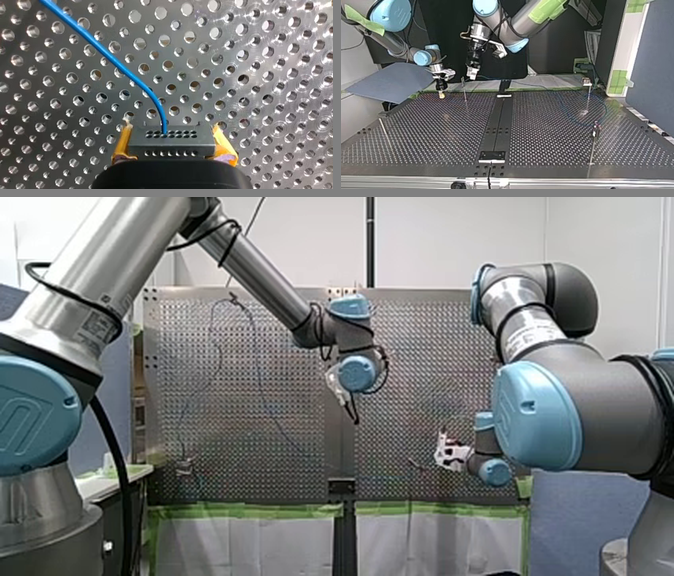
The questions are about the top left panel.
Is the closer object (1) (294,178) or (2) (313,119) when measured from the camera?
(2) (313,119)

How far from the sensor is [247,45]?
0.188m

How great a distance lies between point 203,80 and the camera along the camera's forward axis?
7.80 inches

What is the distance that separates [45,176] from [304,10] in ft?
0.884

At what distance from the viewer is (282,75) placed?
197 millimetres

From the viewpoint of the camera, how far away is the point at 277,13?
0.181 meters

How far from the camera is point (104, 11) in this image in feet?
0.588

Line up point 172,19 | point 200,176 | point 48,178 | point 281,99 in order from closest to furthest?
1. point 200,176
2. point 172,19
3. point 281,99
4. point 48,178

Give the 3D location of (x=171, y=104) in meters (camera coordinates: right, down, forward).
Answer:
(0.004, 0.003, 0.205)

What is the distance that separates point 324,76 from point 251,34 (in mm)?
73

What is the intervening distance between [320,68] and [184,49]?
0.371 feet

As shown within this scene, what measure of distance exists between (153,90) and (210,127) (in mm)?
88

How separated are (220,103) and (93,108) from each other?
0.112 m

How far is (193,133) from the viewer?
0.396 ft

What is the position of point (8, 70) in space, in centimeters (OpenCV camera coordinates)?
(-13.1, -2.5, 19.4)

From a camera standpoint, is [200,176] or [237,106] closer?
[200,176]

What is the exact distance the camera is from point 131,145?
0.363 feet

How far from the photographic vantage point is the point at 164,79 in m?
0.198

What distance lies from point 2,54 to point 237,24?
0.616 feet

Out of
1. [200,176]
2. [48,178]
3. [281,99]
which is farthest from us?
[48,178]

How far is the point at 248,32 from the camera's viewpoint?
0.607 ft

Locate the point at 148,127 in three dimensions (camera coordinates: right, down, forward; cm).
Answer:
(-1.0, 1.4, 12.5)

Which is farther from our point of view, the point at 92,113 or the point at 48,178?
the point at 48,178
